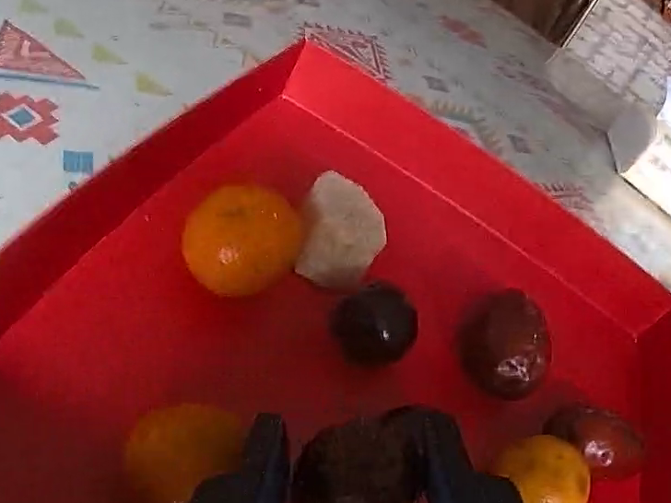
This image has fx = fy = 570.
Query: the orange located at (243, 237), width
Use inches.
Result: 1.4 inches
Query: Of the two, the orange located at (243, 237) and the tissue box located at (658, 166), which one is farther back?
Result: The tissue box
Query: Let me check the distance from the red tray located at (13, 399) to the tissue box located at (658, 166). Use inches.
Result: 18.4 inches
